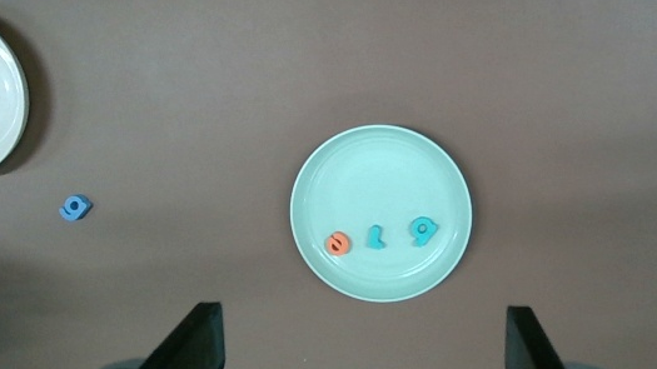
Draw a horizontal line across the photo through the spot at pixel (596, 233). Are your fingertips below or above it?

below

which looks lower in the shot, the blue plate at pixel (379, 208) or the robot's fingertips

the robot's fingertips

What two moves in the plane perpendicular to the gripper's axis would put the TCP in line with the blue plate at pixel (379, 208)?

1.0 cm to the left and 6.1 cm down

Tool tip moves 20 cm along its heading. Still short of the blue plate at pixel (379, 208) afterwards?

yes

